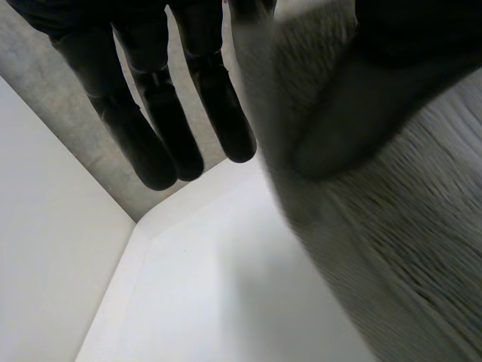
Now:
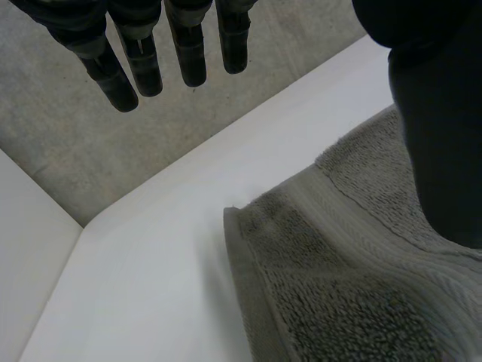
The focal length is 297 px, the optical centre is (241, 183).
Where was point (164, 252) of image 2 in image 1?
[234, 260]
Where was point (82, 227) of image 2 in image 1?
[135, 222]
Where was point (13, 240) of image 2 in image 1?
[66, 234]
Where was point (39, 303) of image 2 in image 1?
[91, 305]
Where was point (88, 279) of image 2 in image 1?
[142, 284]
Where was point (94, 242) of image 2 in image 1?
[148, 240]
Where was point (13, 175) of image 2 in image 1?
[69, 166]
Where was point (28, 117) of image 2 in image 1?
[84, 105]
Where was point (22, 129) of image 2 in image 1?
[78, 118]
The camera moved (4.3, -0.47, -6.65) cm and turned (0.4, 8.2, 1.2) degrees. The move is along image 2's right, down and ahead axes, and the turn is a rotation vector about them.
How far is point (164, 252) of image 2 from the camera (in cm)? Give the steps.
Same point in image 1: (234, 260)
Lens distortion: small
With the camera's turn undone = (234, 260) rotated by (-0.4, -8.2, -1.2) degrees = (193, 264)
Parallax in x = 193 - 164 = 29 px
Pixels from centre = 193 - 241 = -48 px
Depth = (focal length * move right - pixels from centre * move ahead) / parallax = (297 * 4.3 - (-48) * (-6.65)) / 29 = (1277.1 - 319.2) / 29 = 957.9 / 29 = 33.0 cm
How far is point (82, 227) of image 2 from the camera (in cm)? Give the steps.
Same point in image 1: (135, 222)
Lens distortion: small
With the camera's turn undone = (135, 222) rotated by (-0.4, -8.2, -1.2) degrees = (85, 230)
Parallax in x = 85 - 82 = 3 px, too small to triangulate
Depth by eye ≈ 63.0 cm
